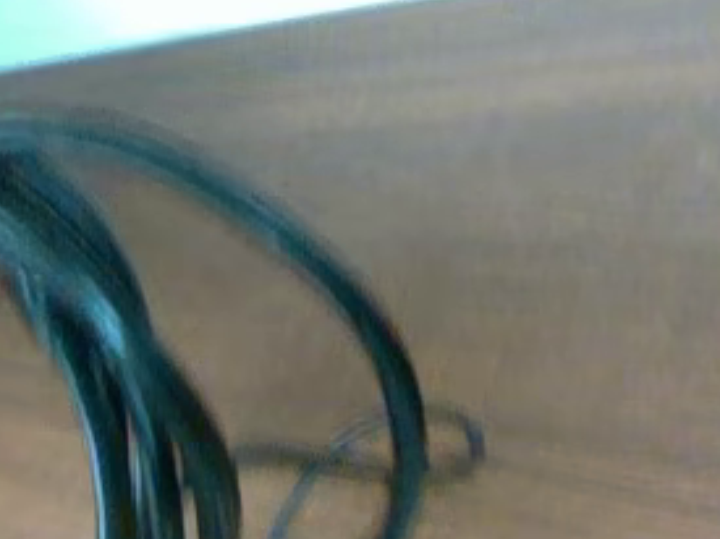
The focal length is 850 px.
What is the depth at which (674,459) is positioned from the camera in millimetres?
390

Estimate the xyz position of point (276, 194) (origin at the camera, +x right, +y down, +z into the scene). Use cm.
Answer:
(-6.3, -5.4, 63.2)

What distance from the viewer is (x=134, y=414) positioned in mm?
143

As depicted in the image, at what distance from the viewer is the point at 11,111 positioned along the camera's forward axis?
92.9 cm

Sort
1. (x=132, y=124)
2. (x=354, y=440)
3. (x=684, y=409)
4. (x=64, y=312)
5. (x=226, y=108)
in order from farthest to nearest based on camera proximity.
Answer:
(x=132, y=124) > (x=226, y=108) > (x=354, y=440) > (x=684, y=409) > (x=64, y=312)

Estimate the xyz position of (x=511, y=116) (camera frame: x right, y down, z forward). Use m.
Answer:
(0.097, -0.099, 0.576)

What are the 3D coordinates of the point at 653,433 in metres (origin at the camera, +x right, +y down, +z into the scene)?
(0.134, 0.076, 0.401)

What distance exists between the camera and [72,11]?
88.5 cm

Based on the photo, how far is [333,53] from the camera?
0.71m

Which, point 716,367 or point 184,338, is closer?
point 716,367

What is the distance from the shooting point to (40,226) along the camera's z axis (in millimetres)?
137

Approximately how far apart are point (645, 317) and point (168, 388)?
0.34 meters

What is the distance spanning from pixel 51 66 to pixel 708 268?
76.9 cm

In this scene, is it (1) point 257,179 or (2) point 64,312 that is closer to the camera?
(2) point 64,312

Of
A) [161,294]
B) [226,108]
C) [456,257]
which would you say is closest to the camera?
[456,257]

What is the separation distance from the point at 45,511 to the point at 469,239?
0.32 m

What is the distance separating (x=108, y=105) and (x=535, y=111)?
0.45 metres

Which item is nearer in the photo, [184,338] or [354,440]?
[354,440]

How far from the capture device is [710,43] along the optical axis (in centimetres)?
54.2

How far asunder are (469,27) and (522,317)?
277 millimetres

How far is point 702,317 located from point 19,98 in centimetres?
78.3

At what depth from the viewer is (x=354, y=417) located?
0.47 meters

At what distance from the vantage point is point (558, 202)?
0.51 meters
